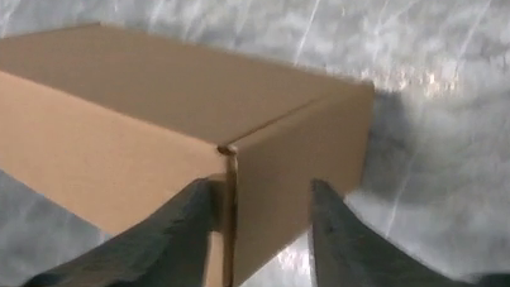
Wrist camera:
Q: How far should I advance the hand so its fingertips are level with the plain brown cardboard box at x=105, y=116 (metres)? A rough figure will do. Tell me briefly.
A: Around 0.03 m to go.
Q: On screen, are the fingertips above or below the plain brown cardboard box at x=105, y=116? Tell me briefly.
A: The fingertips appear below the plain brown cardboard box at x=105, y=116 in the frame.
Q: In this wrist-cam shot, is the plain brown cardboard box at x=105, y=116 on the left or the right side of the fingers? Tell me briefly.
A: Easy: left.
